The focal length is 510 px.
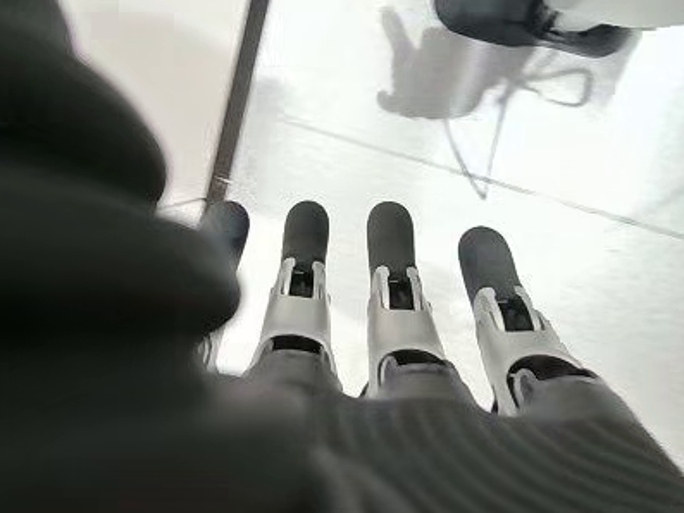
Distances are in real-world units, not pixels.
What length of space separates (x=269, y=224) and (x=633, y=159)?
39.1cm

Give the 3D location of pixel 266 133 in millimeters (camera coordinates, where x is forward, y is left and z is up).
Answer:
(595, 90, 147)

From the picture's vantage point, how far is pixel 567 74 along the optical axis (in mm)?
513

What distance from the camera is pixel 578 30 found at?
48.9 cm

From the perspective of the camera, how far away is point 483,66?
0.527 m

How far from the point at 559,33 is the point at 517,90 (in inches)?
2.46

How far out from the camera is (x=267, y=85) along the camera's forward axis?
58.1 centimetres

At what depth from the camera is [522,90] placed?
1.723 feet

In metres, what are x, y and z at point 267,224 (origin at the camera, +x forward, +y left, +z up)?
(0.625, 0.092, 0.039)

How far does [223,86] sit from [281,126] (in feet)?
0.325

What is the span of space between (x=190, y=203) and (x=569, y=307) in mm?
415

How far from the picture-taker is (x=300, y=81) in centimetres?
57.1

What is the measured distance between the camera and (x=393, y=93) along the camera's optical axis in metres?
0.554

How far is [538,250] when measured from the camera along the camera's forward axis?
562 millimetres

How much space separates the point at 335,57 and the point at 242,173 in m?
0.176

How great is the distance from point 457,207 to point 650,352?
24.0 centimetres

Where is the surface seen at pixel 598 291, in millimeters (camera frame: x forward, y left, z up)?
(560, -263, -35)

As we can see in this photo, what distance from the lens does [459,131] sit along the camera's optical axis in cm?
54.9
